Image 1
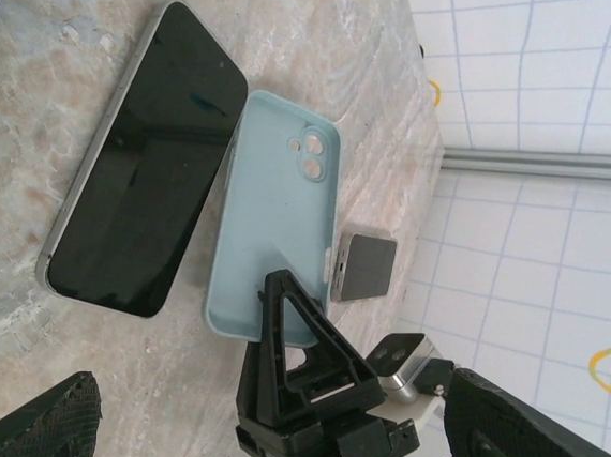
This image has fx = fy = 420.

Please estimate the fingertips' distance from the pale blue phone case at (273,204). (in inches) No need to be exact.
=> Close to 7 in.
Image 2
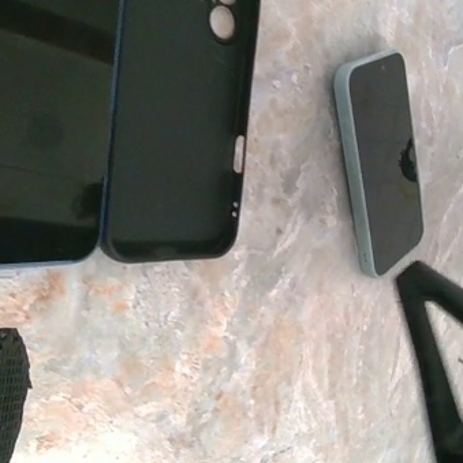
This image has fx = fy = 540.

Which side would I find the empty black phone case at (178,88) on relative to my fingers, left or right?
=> Left.
